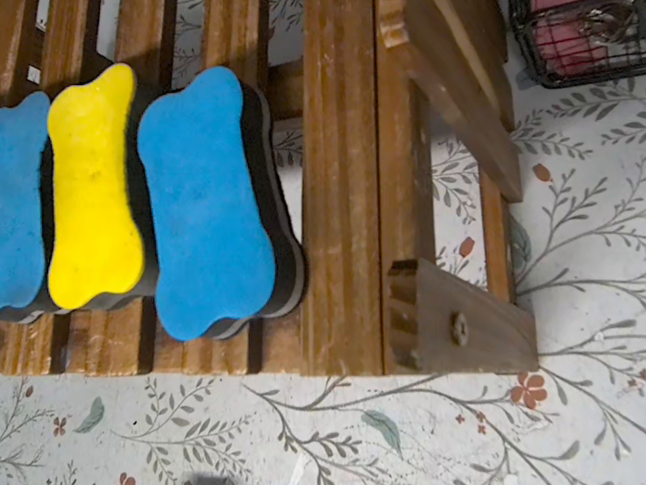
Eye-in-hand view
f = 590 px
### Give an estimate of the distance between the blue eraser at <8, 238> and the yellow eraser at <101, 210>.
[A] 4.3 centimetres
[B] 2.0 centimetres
A

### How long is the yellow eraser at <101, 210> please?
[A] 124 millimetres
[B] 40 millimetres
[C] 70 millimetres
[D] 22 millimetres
C

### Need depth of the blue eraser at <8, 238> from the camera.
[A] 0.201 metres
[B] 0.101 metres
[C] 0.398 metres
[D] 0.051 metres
A

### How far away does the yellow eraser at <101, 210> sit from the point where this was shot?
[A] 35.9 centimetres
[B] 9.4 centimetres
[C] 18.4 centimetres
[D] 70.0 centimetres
C

